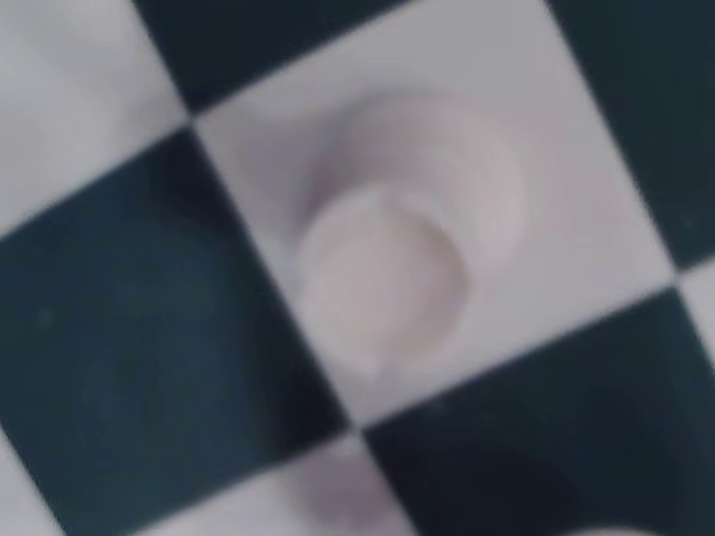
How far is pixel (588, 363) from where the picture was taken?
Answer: Somewhere near 14.7 centimeters.
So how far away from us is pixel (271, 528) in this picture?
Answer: Around 15.5 centimeters.
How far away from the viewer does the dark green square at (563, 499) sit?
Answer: The camera is 15.0 centimeters from the dark green square at (563, 499).
